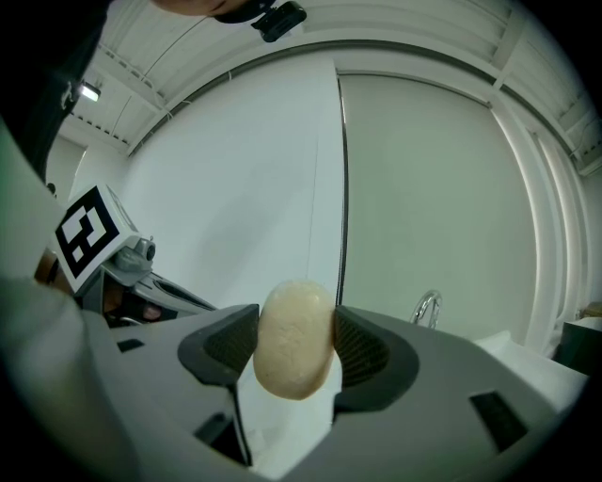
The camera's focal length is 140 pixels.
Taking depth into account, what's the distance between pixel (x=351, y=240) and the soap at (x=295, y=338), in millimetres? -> 524 millimetres
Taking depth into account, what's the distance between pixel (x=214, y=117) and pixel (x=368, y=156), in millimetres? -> 1057 millimetres
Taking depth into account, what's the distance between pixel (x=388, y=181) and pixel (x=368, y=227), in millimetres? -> 237 millimetres
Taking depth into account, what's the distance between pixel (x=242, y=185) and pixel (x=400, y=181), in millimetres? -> 681 millimetres
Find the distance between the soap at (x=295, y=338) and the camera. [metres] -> 0.082 metres
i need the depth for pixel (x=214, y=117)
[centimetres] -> 73.4 centimetres
